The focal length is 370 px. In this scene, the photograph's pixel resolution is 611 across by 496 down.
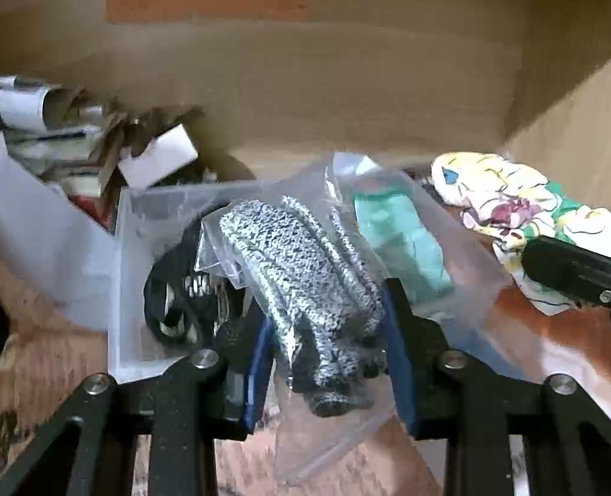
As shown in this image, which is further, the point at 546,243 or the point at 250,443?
the point at 250,443

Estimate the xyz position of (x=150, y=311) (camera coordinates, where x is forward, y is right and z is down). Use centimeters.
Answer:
(20.1, -9.1, 3.9)

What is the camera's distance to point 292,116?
0.390 meters

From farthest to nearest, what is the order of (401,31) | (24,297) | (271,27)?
1. (401,31)
2. (271,27)
3. (24,297)

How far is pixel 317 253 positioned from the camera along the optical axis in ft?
0.382

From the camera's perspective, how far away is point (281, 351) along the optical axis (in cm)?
9.9

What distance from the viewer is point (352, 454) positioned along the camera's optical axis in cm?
20.2

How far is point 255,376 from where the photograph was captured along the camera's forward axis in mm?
81

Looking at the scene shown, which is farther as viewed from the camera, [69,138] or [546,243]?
[69,138]

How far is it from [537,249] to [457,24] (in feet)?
1.196

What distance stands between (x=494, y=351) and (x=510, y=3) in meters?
0.418

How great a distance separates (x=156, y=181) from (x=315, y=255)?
25.1cm

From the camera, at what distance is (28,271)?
228 mm

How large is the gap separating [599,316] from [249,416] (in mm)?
369

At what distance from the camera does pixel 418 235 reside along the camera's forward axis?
0.297m

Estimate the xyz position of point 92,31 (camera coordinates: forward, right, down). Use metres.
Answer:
(0.270, -0.217, -0.202)

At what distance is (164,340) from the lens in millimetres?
203
